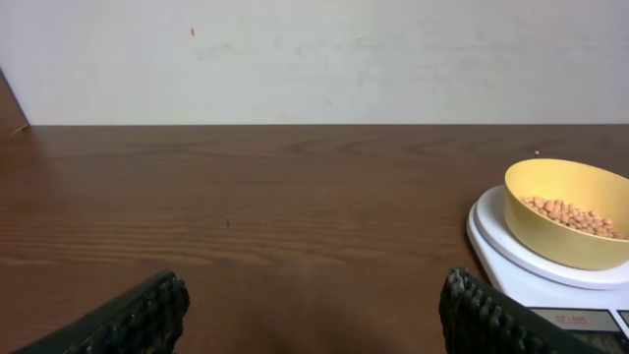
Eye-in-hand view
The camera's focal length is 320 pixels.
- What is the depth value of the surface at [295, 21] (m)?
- 0.527 m
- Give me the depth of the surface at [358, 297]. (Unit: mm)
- 285 mm
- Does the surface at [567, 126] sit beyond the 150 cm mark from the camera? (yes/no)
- no
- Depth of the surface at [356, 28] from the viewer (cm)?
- 53.3 cm
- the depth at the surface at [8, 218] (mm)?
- 375 mm
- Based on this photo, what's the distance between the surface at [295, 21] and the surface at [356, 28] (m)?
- 0.102 m
